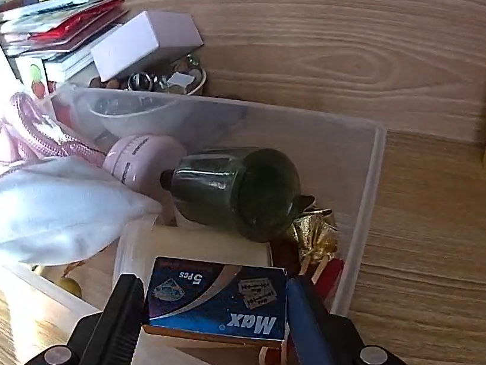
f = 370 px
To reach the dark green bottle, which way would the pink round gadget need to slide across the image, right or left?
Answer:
right
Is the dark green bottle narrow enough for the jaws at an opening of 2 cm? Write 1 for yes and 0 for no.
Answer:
0
